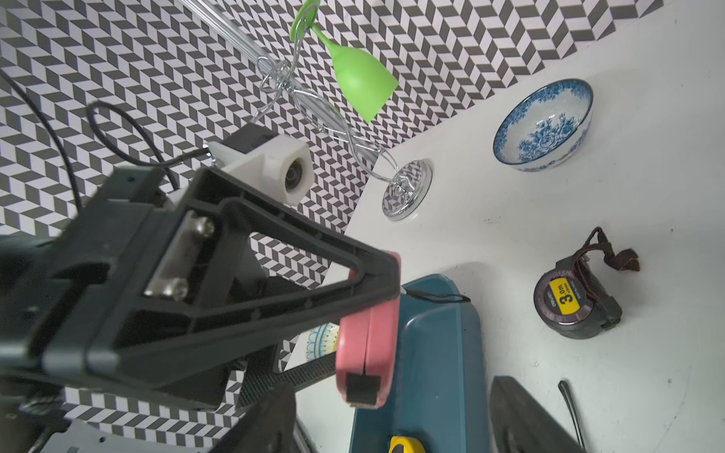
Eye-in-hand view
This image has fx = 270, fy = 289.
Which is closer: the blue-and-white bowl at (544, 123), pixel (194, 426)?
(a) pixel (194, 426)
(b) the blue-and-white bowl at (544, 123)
b
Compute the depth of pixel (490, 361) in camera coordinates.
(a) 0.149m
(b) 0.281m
b
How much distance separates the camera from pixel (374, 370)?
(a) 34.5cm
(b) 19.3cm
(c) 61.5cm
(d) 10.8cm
d
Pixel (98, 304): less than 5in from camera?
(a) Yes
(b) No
a
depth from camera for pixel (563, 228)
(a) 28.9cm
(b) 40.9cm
a
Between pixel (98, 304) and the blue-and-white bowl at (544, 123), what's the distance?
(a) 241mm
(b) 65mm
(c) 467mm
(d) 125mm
c
